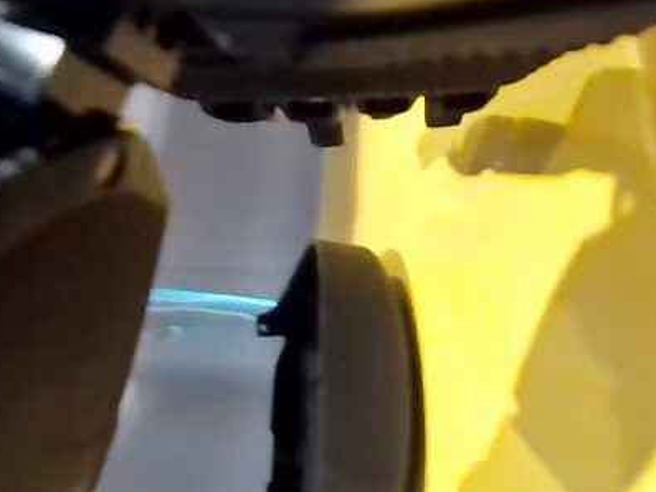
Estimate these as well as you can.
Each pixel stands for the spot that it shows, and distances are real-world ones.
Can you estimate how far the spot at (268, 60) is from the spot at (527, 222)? Approximately 123 mm.
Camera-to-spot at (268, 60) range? About 65 mm from the camera.
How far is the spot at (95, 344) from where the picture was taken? I'd say 66 mm.
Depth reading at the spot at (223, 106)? It's 90 mm away.
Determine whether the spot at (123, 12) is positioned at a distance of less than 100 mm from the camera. yes
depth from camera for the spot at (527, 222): Estimated at 163 mm.
